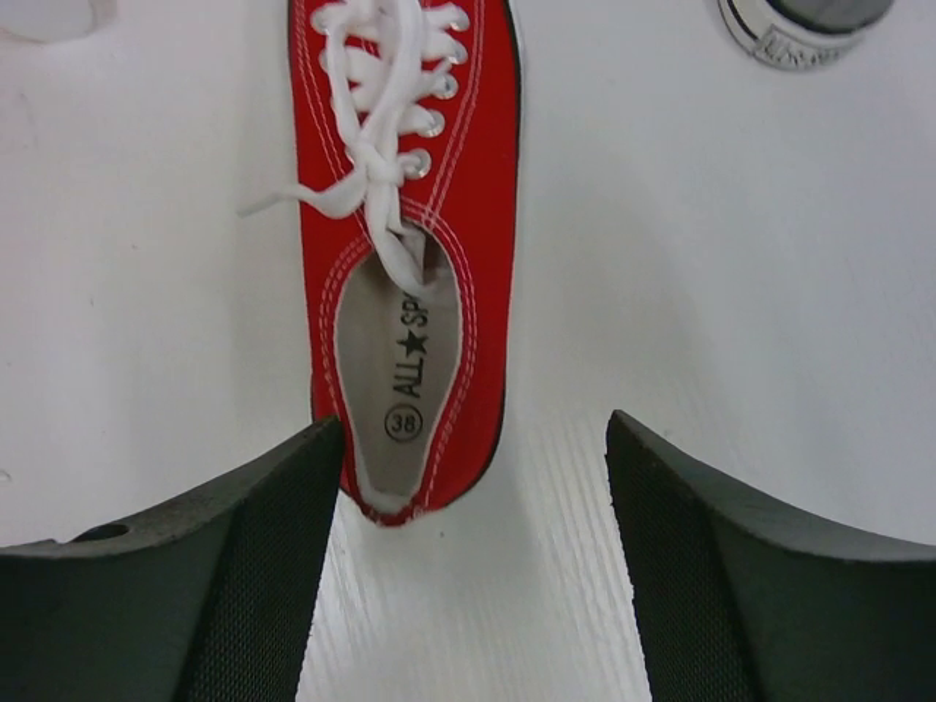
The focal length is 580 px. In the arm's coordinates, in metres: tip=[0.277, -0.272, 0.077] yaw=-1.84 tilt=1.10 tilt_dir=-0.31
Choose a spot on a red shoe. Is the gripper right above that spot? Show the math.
Red shoe: pixel (407, 135)
Going straight down, the gripper lands at: (467, 428)
Gap right in the image ≈ -0.018 m
Gap up in the image ≈ 0.087 m
Image right, in the arm's axes = (cos(yaw), sin(yaw)) = (cos(-1.84), sin(-1.84)) = (-0.266, -0.964)
Image up, in the arm's axes = (-sin(yaw), cos(yaw)) = (0.964, -0.266)
Move = gap right × image right + gap up × image up = -0.018 × (-0.266, -0.964) + 0.087 × (0.964, -0.266) = (0.089, -0.006) m
Goal = tip + move = (0.277, -0.272) + (0.089, -0.006) = (0.366, -0.278) m
Distance to move = √(0.089² + (-0.006)²) = 0.089 m
Lined up (within 0.02 m)? 0.089 ≥ 0.02, so no
